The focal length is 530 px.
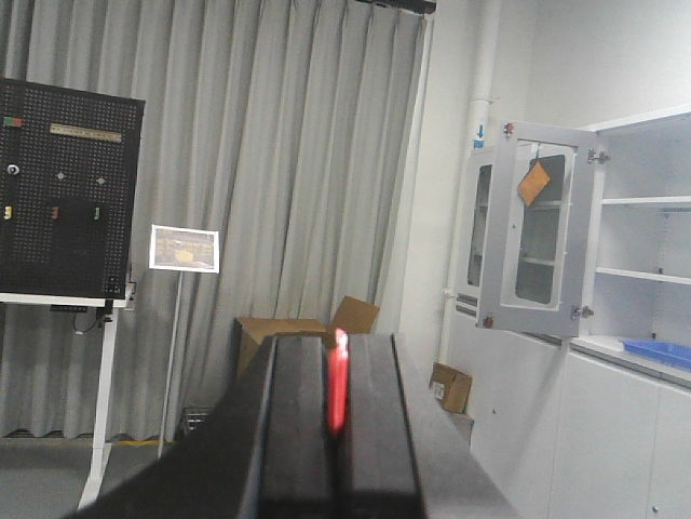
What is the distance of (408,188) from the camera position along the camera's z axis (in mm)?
3047

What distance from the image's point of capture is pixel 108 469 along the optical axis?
2360 mm

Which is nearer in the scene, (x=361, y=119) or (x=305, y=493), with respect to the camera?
(x=305, y=493)

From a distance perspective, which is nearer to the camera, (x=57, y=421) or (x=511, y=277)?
(x=511, y=277)

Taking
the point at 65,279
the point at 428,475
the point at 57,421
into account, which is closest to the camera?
the point at 428,475

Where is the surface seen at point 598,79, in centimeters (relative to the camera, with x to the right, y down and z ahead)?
(131.9, -77.7, 267.3)

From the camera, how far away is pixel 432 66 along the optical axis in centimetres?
304.2

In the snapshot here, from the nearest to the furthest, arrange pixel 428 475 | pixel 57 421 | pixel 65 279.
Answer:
pixel 428 475 → pixel 65 279 → pixel 57 421

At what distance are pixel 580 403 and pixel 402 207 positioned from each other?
141.6 centimetres

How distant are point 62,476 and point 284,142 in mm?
1868

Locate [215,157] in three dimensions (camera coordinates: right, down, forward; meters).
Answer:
(-0.614, -0.408, 2.779)

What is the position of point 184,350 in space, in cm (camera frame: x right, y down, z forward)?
(-76.1, 58.7, 272.6)

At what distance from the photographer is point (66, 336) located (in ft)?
8.432

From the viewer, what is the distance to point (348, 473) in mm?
73

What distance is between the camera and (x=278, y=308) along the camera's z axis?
9.745 ft

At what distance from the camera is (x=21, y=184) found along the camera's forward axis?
6.276ft

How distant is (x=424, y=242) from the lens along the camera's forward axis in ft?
9.999

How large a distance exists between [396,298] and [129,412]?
152.4 centimetres

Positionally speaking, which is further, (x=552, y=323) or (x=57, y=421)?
(x=57, y=421)

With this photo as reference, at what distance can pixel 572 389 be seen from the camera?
2020 mm

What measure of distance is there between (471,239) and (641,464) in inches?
52.20

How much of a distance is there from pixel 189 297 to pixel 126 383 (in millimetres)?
512

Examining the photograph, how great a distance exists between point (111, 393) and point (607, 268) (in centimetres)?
232.0
